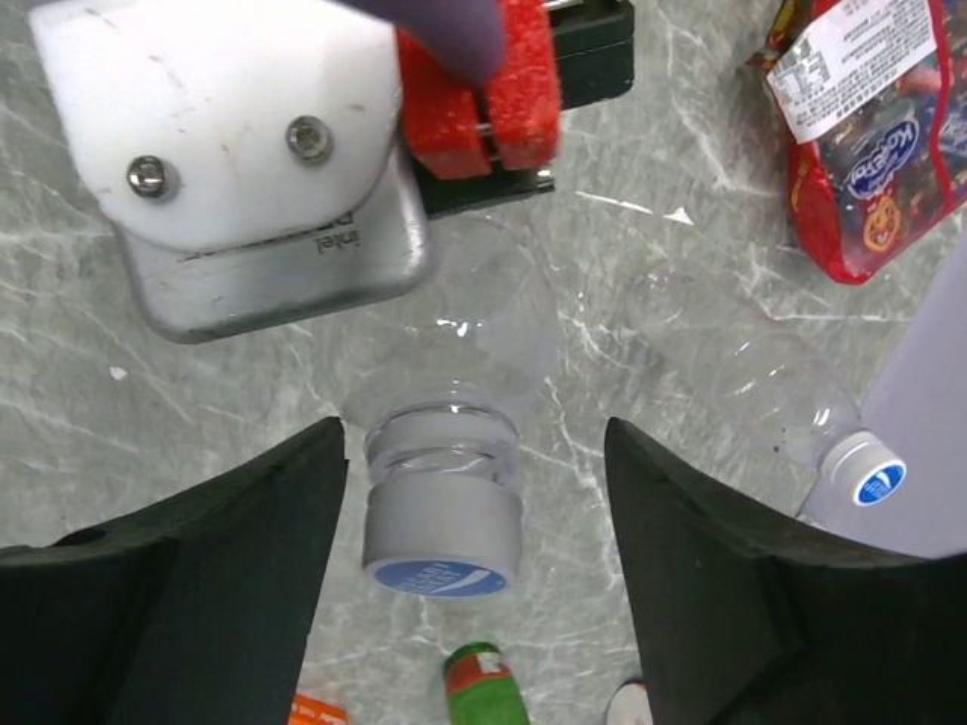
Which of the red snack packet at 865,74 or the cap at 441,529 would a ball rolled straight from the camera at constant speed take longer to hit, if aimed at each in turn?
the red snack packet
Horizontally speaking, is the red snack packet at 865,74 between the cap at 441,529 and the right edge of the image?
yes
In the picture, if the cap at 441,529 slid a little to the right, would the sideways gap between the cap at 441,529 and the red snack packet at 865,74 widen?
no
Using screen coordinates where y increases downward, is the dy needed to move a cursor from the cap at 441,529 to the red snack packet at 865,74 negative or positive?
negative
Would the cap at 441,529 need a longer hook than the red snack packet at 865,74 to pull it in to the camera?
no
